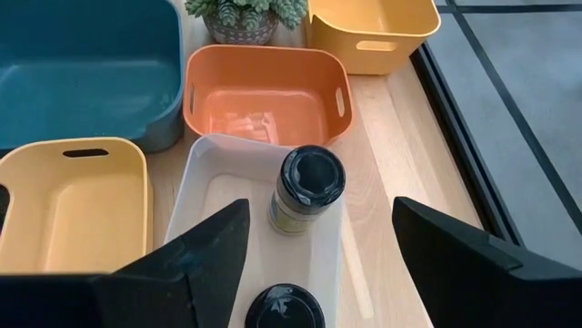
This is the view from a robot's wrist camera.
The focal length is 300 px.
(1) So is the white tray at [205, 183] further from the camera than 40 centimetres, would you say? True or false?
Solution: false
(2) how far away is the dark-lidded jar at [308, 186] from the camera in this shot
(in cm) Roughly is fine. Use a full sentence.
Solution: The depth at the dark-lidded jar at [308, 186] is 19 centimetres.
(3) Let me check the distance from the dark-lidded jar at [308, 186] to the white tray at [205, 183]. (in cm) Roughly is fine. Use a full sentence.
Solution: A string stretched from the dark-lidded jar at [308, 186] to the white tray at [205, 183] would measure 13 centimetres.
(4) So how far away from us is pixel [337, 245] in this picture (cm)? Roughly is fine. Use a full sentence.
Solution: Pixel [337, 245] lies at roughly 29 centimetres from the camera.
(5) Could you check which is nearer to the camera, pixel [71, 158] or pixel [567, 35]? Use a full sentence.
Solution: Of pixel [71, 158] and pixel [567, 35], the one in front from the camera's view is pixel [71, 158].
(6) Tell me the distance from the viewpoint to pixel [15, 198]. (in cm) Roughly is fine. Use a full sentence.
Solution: Pixel [15, 198] appears at a camera distance of 22 centimetres.
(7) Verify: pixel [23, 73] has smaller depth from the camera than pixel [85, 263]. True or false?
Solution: false
